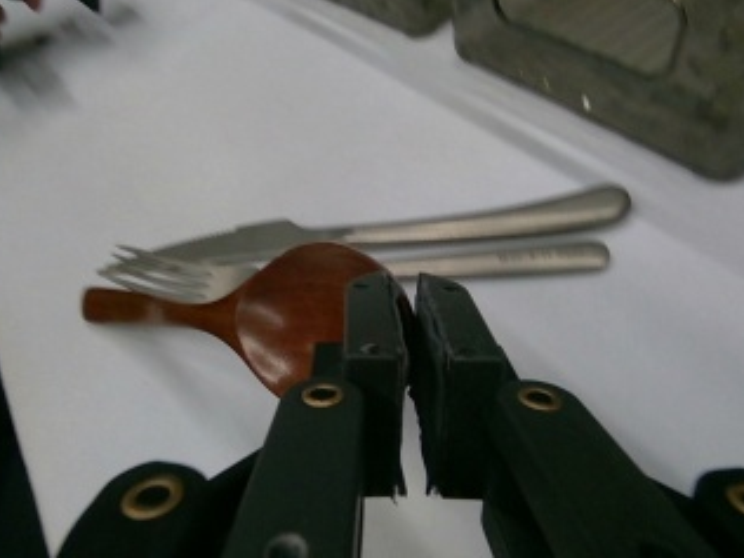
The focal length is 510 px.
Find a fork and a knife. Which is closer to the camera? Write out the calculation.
Fork: at (168, 279), depth ≈ 22.7 cm
Knife: at (594, 208), depth ≈ 19.1 cm
Comparison: 19.1 < 22.7
Closer to the camera: knife
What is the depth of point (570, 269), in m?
0.18
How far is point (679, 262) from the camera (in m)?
0.17
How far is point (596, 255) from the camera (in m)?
0.18
